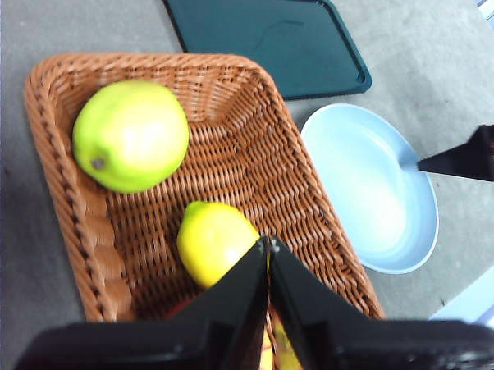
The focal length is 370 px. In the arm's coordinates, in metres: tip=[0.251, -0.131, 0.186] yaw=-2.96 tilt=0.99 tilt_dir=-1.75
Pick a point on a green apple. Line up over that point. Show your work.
Green apple: pixel (130, 130)
Going straight down, the gripper lands at: (153, 325)
Offset right in the image ~ -0.049 m
Offset up in the image ~ 0.097 m
Image right, in the arm's axes = (cos(yaw), sin(yaw)) = (cos(-2.96), sin(-2.96)) = (-0.984, -0.181)
Image up, in the arm's axes = (-sin(yaw), cos(yaw)) = (0.181, -0.984)
Move = offset right * image right + offset up * image up = -0.049 * (-0.984, -0.181) + 0.097 * (0.181, -0.984) = (0.066, -0.087) m
Target = tip + move = (0.251, -0.131) + (0.066, -0.087) = (0.317, -0.218) m
Length of the move = sqrt(0.066**2 + (-0.087)**2) = 0.109 m
Lined up before moving (within 0.02 m)? 0.109 >= 0.02, so no
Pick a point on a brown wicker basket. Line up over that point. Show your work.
Brown wicker basket: pixel (247, 161)
Going straight down, the gripper lands at: (153, 325)
Offset right in the image ~ 0.061 m
Offset up in the image ~ 0.145 m
Image right, in the arm's axes = (cos(yaw), sin(yaw)) = (cos(-2.96), sin(-2.96)) = (-0.984, -0.181)
Image up, in the arm's axes = (-sin(yaw), cos(yaw)) = (0.181, -0.984)
Move = offset right * image right + offset up * image up = 0.061 * (-0.984, -0.181) + 0.145 * (0.181, -0.984) = (-0.034, -0.154) m
Target = tip + move = (0.251, -0.131) + (-0.034, -0.154) = (0.217, -0.285) m
Length of the move = sqrt((-0.034)**2 + (-0.154)**2) = 0.158 m
Lined up before moving (within 0.02 m)? 0.158 >= 0.02, so no
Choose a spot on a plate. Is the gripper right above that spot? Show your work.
Plate: pixel (383, 199)
Going straight down, the gripper lands at: (153, 325)
Offset right in the image ~ 0.251 m
Offset up in the image ~ 0.157 m
Image right, in the arm's axes = (cos(yaw), sin(yaw)) = (cos(-2.96), sin(-2.96)) = (-0.984, -0.181)
Image up, in the arm's axes = (-sin(yaw), cos(yaw)) = (0.181, -0.984)
Move = offset right * image right + offset up * image up = 0.251 * (-0.984, -0.181) + 0.157 * (0.181, -0.984) = (-0.219, -0.200) m
Target = tip + move = (0.251, -0.131) + (-0.219, -0.200) = (0.032, -0.331) m
Length of the move = sqrt((-0.219)**2 + (-0.200)**2) = 0.297 m
Lined up (within 0.02 m)? 0.297 >= 0.02, so no
